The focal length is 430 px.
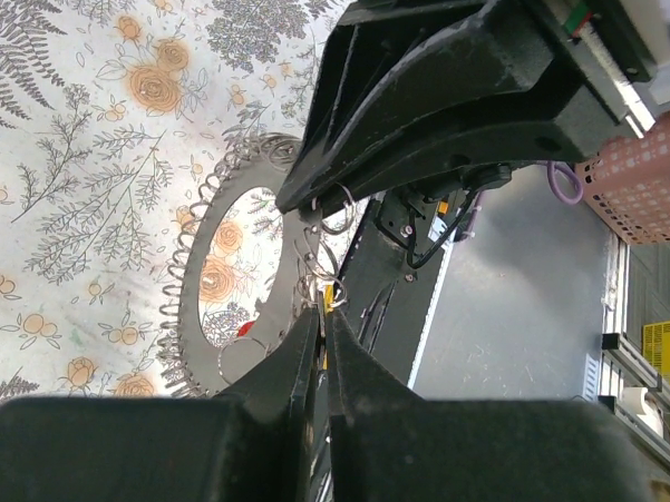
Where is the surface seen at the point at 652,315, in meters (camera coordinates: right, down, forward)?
(2.274, 0.464, 3.085)

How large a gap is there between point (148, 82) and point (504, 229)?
49.6 centimetres

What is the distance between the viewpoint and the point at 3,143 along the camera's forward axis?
299mm

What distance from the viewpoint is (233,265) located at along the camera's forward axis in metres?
0.378

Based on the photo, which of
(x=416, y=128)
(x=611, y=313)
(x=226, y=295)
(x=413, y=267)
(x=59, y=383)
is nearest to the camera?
(x=416, y=128)

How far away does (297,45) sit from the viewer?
48.1cm

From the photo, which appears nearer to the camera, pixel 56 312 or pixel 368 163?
pixel 368 163

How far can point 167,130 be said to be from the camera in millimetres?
371

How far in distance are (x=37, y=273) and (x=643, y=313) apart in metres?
3.620

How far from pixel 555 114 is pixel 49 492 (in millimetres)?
122

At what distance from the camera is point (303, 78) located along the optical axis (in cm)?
47.6

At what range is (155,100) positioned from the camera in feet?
1.217

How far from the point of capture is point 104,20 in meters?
0.360

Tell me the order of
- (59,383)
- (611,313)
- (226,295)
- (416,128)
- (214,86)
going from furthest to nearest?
(611,313), (214,86), (226,295), (59,383), (416,128)

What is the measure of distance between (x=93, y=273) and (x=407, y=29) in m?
0.281

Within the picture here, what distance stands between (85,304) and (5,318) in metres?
0.047

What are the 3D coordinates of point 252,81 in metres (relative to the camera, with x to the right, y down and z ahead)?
(-0.083, -0.169, 0.435)

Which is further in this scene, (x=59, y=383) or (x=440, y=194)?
(x=440, y=194)

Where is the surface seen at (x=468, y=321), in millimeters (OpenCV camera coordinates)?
(167, 88, 541)

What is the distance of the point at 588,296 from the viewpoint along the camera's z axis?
2.426ft

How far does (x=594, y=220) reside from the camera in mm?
817

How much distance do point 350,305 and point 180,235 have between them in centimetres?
18.1
